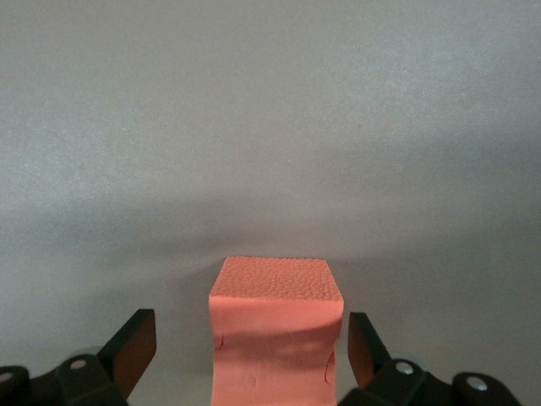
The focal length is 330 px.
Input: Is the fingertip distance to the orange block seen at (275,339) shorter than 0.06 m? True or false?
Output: true
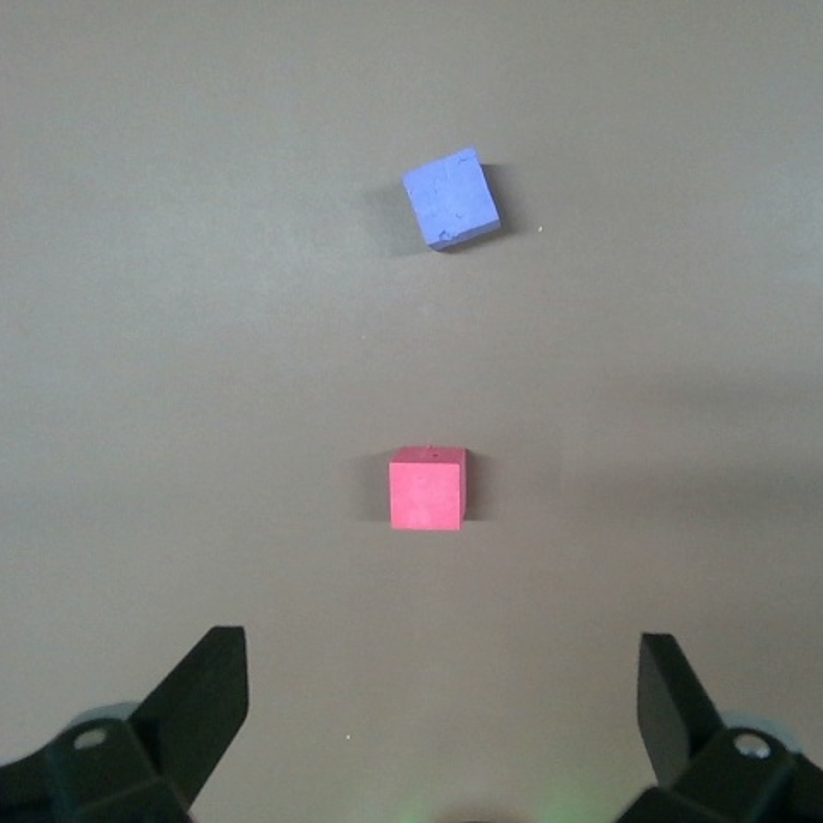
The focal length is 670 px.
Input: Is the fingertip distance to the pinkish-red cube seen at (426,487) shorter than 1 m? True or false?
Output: true
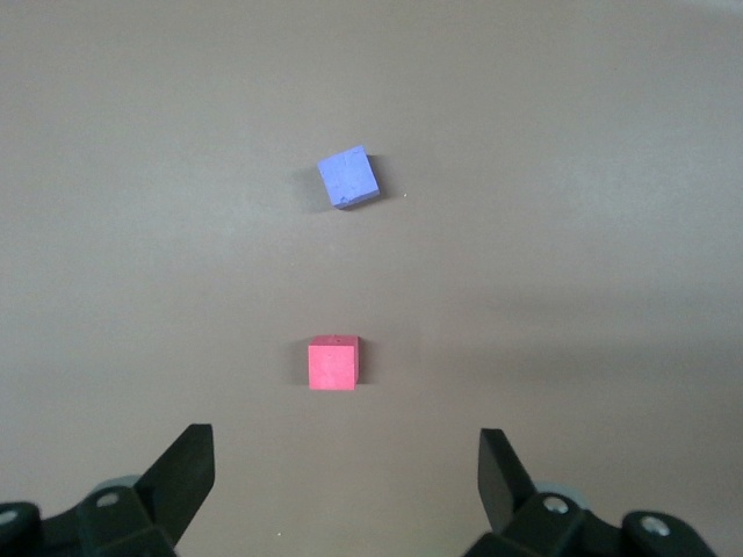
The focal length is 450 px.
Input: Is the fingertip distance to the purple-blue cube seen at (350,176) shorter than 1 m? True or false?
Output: true
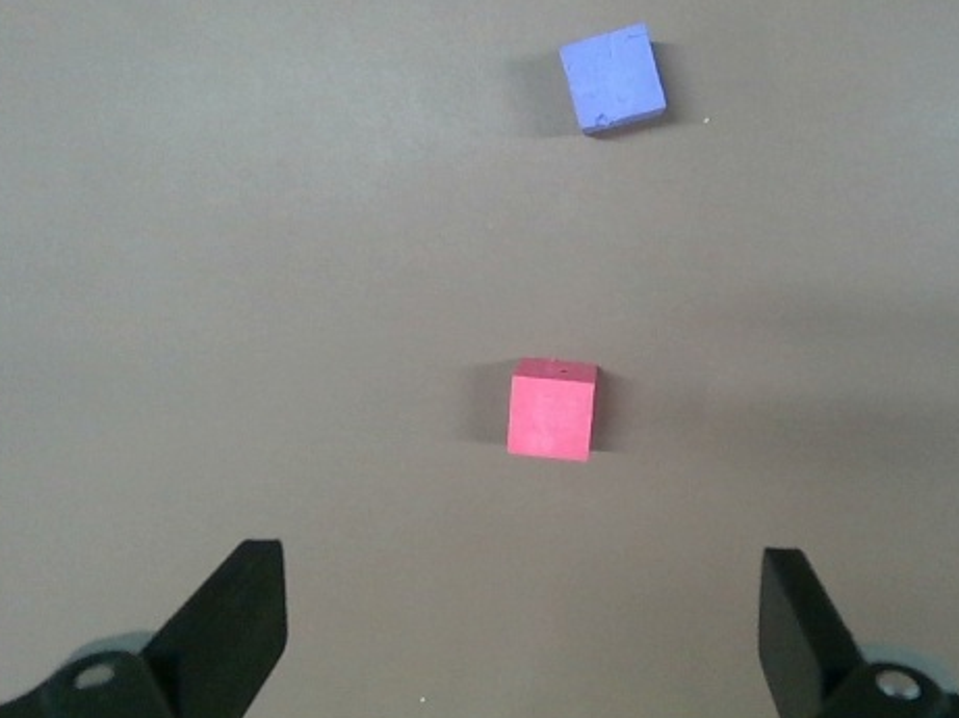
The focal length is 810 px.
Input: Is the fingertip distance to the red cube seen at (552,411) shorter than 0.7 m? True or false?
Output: true
